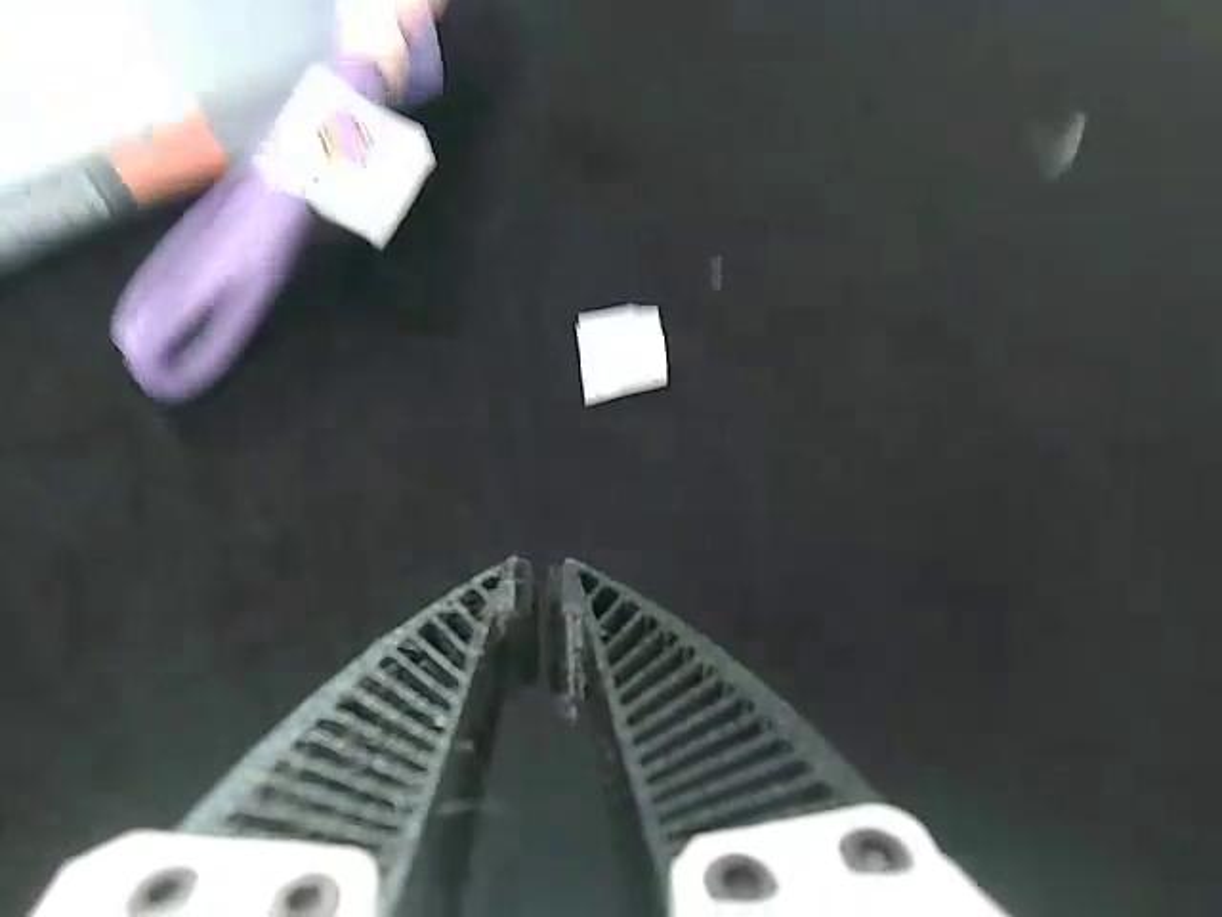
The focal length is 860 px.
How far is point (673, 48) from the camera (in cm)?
25.6
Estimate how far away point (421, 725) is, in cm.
9.9
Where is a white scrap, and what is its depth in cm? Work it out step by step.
Pixel: (621, 356)
Endpoints: (579, 359), (666, 347)
Size in the image = sqrt((666 - 579)^2 + (359 - 347)^2) = 88 px
Physical size: about 2.3 cm
Distance = focal length * physical size / size in the image = 860 * 2.3 / 88 = 22.5 cm
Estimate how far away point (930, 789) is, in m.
0.199
